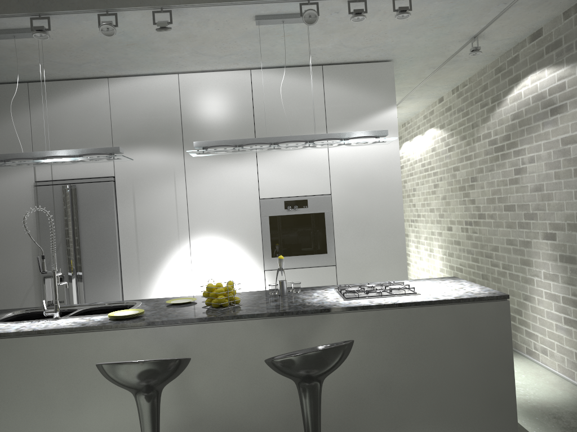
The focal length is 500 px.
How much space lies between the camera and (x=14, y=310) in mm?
3689

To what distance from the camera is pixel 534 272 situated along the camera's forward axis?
4637 mm

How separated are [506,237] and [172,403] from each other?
3763 mm

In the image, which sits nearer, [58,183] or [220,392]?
[220,392]

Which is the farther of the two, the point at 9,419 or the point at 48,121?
the point at 48,121

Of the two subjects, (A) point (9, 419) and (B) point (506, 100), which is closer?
(A) point (9, 419)

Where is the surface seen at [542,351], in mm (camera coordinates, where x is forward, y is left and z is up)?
(4594, -2334, -1246)

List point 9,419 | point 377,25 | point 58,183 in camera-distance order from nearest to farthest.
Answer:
point 9,419
point 377,25
point 58,183

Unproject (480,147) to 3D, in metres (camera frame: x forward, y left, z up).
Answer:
(5.62, -2.16, 0.78)

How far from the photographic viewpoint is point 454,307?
300cm

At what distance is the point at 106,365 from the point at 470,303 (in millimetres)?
2063

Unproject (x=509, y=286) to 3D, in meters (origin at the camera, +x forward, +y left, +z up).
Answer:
(5.15, -2.28, -0.72)

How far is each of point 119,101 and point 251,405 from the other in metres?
3.22

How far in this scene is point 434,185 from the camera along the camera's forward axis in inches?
287

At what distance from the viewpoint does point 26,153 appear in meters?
3.55

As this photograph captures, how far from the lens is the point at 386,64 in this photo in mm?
4893

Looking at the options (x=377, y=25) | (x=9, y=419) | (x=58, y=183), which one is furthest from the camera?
(x=58, y=183)

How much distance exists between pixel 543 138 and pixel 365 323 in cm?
257

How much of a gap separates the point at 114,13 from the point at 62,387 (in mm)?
2406

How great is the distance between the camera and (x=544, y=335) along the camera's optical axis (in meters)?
4.54

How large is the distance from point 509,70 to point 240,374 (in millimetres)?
3867

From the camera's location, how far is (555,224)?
4.24 metres

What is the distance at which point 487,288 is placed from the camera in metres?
3.26
